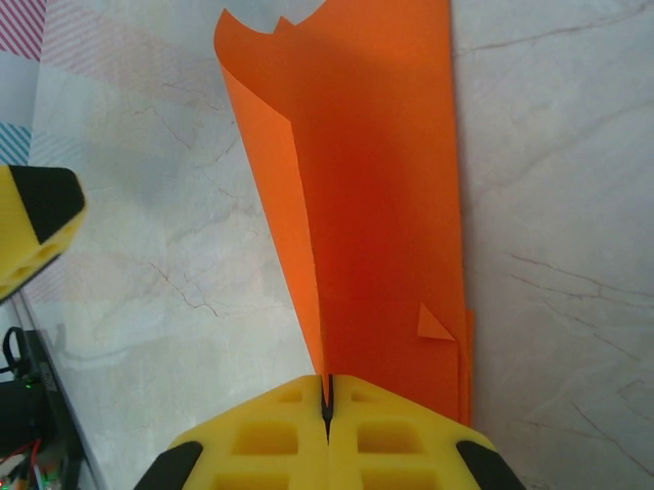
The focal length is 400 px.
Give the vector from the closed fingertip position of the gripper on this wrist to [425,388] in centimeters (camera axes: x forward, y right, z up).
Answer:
(0.7, 2.4, 0.0)

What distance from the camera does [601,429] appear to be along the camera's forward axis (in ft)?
0.247

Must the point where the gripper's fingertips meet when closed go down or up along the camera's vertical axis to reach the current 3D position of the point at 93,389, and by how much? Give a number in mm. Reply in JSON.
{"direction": "down", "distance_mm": 67}

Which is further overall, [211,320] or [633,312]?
[211,320]

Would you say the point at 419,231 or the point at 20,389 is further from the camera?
the point at 20,389

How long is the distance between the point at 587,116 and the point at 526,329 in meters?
0.045

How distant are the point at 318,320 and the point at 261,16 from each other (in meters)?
0.122

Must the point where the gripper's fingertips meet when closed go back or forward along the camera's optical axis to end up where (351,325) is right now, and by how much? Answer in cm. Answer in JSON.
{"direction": "forward", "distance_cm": 2.4}

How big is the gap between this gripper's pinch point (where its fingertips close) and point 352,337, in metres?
0.026

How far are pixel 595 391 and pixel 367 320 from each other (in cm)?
5.4

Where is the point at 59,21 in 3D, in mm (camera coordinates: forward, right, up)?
(411, -271, 232)

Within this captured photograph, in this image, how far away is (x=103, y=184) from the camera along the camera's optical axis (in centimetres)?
28.8

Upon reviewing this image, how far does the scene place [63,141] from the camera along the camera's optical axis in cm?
37.8

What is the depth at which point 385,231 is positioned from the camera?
109 mm

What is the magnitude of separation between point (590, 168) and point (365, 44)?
0.227 ft

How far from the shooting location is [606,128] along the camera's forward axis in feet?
0.252

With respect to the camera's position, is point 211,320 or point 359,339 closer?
point 359,339

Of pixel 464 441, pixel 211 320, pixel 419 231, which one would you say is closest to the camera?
pixel 464 441

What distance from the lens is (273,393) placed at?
80 millimetres

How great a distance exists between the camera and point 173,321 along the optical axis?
201mm

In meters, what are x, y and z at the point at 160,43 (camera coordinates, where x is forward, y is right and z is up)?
(0.228, -0.092, 0.117)

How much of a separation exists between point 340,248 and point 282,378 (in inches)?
2.11

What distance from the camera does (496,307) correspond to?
3.54 inches

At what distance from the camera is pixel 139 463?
22.2cm

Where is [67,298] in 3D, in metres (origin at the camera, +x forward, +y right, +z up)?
(0.340, -0.217, -0.045)

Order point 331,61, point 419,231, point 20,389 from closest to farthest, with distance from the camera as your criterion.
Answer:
1. point 419,231
2. point 331,61
3. point 20,389
